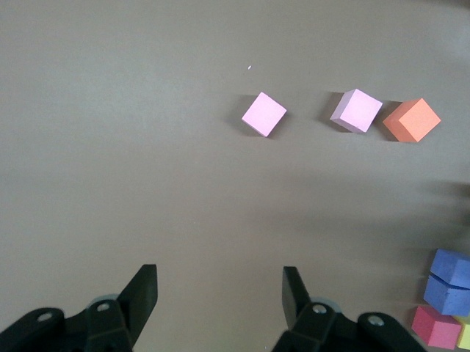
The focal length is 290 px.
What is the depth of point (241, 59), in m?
0.58
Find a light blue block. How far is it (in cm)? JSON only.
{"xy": [451, 265], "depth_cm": 60.8}
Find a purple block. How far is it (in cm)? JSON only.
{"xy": [355, 114], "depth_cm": 54.3}
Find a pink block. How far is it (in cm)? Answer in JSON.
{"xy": [265, 113], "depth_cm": 54.0}
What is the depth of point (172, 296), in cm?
66.0
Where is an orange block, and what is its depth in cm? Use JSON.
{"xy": [413, 119], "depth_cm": 54.4}
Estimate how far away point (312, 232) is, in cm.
64.0
